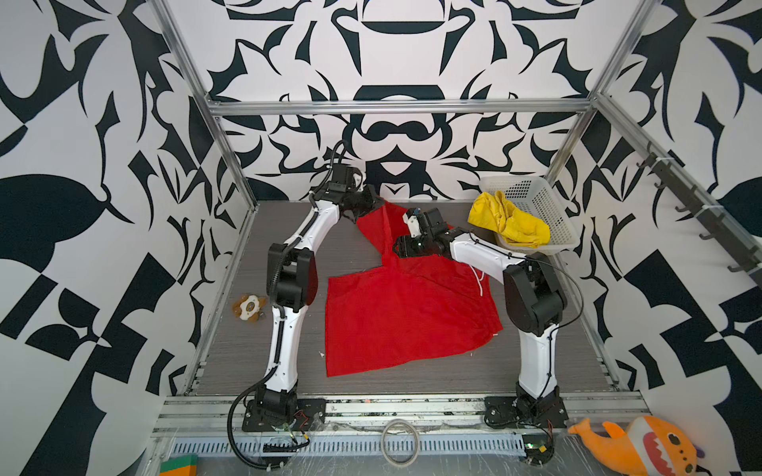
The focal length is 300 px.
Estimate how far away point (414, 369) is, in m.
0.828
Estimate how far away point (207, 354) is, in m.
0.867
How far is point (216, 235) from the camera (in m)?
1.017
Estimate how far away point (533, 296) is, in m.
0.547
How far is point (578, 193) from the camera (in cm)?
104.5
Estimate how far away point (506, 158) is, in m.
1.145
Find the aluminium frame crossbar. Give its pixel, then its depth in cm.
(551, 103), 113.0 cm
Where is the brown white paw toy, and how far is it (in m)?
(249, 308), 0.905 m
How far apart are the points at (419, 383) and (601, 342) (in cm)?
59.2
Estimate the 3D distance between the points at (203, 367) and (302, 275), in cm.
51.3
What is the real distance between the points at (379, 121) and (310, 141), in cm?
25.6
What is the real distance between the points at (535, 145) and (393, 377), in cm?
92.8
